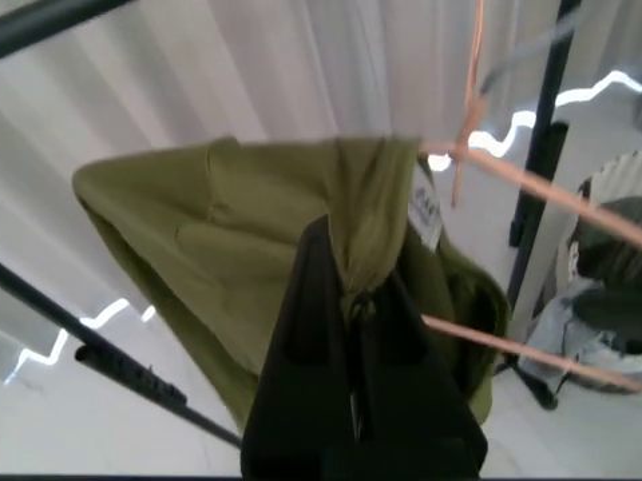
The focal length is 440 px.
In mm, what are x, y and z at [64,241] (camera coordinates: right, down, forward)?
(-741, 2, 1204)

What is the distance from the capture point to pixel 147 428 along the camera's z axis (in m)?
1.26

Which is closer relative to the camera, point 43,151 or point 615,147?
point 43,151

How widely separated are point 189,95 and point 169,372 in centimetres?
85.0

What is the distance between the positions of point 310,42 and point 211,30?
24.8 cm

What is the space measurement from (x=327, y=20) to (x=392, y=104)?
36.5 centimetres

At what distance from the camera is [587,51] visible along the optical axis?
1493 mm

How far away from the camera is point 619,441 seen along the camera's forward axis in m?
1.02

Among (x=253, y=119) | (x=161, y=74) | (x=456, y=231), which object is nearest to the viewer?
(x=161, y=74)

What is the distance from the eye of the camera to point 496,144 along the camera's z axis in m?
1.58

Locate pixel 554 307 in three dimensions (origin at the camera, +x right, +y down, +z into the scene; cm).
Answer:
(38.8, 11.3, 73.3)

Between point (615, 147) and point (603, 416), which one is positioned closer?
point (603, 416)

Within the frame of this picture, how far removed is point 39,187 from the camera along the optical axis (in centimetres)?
107.7

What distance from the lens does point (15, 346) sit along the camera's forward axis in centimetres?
141.9

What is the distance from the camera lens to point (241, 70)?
41.92 inches

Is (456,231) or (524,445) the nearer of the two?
(524,445)

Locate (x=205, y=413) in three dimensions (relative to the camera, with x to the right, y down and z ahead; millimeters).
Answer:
(-340, 511, 1244)

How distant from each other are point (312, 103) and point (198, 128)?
323mm

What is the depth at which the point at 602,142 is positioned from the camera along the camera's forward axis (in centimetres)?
150.7

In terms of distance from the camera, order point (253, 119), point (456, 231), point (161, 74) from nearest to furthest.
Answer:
point (161, 74)
point (253, 119)
point (456, 231)

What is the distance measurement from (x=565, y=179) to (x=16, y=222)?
1.66 meters

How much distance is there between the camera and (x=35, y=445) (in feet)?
4.26

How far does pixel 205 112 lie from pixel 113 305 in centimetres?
80.8
